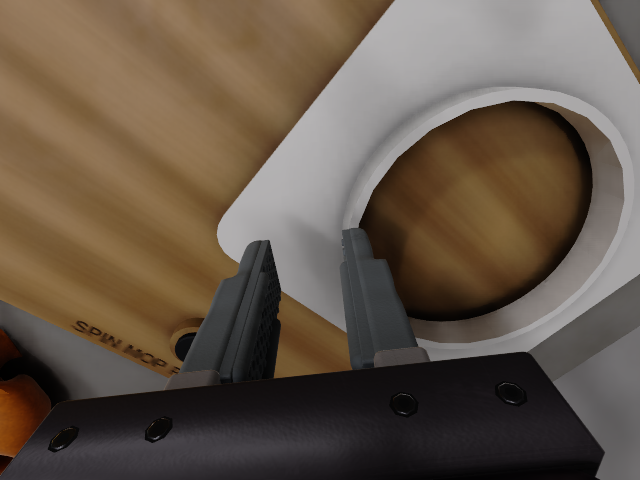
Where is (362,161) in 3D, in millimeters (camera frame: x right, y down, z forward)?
(24, -44, 189)

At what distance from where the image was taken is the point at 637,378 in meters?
0.685

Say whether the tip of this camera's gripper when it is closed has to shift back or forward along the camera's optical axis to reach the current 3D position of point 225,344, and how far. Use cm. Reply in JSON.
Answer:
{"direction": "back", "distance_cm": 6.3}

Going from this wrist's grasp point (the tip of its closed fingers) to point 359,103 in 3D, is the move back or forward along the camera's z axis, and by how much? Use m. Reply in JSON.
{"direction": "forward", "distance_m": 0.022}

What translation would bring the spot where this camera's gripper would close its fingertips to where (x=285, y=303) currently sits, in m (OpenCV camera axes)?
(-0.022, 0.038, 0.100)

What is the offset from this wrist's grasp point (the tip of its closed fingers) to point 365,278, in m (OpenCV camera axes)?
(0.019, 0.003, -0.045)

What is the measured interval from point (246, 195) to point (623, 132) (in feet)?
0.718

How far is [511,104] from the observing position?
0.647ft

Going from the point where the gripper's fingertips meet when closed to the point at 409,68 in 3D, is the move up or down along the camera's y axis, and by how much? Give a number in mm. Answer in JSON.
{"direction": "up", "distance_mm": 96}

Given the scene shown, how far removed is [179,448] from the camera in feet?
0.182

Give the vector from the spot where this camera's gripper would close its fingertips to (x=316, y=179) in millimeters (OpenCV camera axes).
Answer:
(2, -44, 39)

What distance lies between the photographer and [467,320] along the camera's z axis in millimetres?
252

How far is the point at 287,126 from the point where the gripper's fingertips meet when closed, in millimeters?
88

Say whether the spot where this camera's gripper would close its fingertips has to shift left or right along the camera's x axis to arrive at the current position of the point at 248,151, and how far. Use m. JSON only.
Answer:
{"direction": "left", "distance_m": 0.038}

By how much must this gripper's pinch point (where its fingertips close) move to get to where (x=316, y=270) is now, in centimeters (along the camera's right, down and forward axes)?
(0.2, 1.0, 6.7)

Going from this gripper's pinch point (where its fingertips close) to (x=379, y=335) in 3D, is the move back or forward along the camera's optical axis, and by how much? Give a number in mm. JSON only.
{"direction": "back", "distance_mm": 69}

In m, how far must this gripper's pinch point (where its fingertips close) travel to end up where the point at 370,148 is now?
0.076

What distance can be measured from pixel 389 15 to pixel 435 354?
230 millimetres

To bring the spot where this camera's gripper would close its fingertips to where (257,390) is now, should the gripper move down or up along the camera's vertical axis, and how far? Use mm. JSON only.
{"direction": "down", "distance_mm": 19}

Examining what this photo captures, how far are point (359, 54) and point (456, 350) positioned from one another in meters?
0.221
